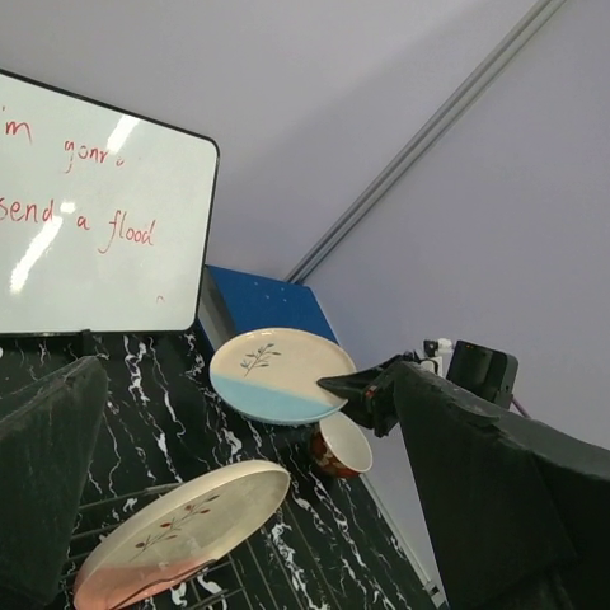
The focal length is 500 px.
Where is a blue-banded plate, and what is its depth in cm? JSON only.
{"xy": [266, 371], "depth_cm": 72.7}
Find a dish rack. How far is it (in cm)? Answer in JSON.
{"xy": [99, 517], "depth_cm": 52.3}
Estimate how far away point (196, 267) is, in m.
0.766
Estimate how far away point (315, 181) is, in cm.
92.5
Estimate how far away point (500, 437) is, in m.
0.088
